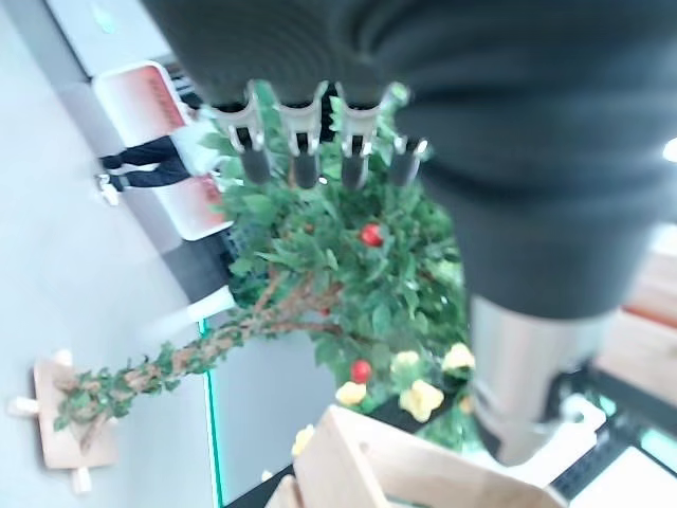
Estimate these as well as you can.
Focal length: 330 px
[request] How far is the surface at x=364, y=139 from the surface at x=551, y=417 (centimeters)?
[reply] around 14.1 cm
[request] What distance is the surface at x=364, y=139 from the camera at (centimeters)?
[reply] around 16.0 cm
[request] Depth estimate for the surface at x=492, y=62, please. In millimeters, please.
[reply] around 56 mm
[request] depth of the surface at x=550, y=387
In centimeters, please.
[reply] around 11.2 cm
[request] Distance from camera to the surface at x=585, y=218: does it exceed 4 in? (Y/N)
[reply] N
